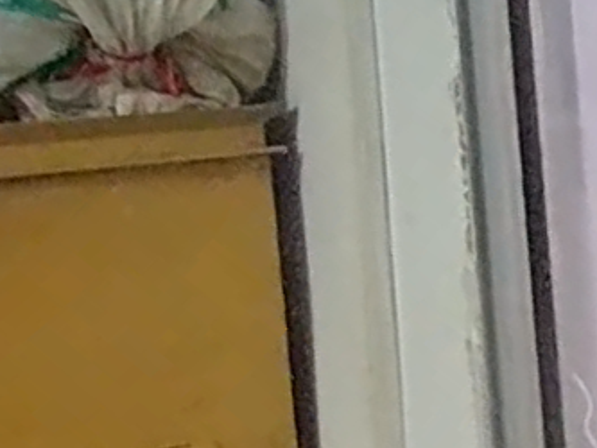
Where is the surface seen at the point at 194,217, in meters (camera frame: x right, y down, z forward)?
(-0.097, -0.006, 0.983)

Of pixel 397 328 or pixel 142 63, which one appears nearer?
pixel 397 328

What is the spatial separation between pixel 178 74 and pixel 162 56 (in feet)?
0.096

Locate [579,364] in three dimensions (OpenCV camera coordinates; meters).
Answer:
(0.147, 0.073, 0.535)

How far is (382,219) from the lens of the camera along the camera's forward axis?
70.7 centimetres

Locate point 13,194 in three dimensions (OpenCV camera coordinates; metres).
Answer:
(-0.251, -0.026, 0.935)

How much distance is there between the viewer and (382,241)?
2.317 feet

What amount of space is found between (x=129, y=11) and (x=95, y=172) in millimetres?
148

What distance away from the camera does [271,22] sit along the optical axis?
1.004 metres

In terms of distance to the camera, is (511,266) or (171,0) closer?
(511,266)

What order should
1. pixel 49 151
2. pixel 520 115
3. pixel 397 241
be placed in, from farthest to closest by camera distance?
pixel 49 151, pixel 397 241, pixel 520 115

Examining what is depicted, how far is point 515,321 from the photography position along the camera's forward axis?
21.06 inches

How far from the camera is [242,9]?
0.977 m

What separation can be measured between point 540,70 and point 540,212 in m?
0.071

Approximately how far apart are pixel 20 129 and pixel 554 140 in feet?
1.807

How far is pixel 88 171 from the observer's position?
0.945m

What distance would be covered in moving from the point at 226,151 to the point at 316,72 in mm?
118

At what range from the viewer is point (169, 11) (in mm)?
936

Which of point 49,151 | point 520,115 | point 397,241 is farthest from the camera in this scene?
point 49,151

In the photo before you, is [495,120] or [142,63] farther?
[142,63]

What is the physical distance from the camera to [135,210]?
3.179ft

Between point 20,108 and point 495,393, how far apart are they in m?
0.602

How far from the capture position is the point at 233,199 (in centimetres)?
99.1
